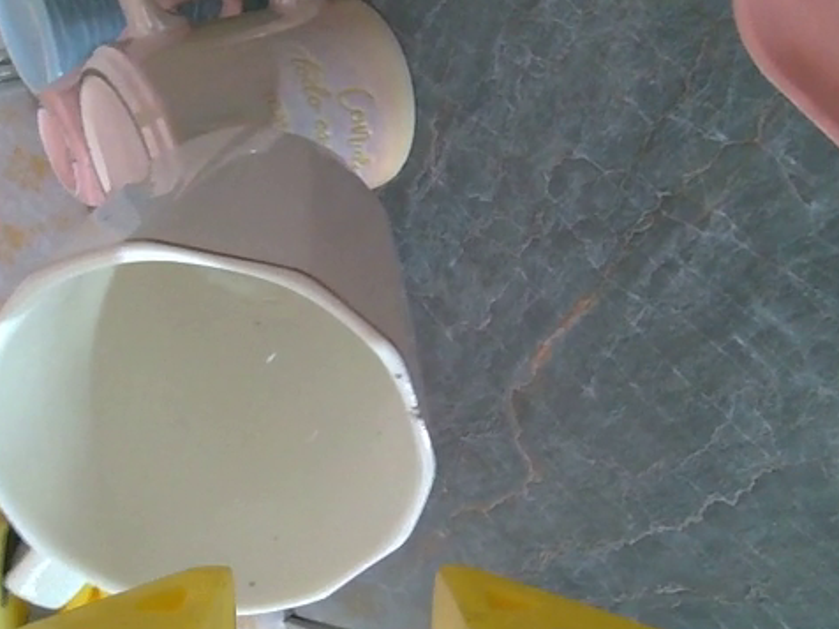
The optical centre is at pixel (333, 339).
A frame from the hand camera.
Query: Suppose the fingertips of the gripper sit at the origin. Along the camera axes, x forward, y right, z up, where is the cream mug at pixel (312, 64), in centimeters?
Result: (16.9, -0.8, 14.0)
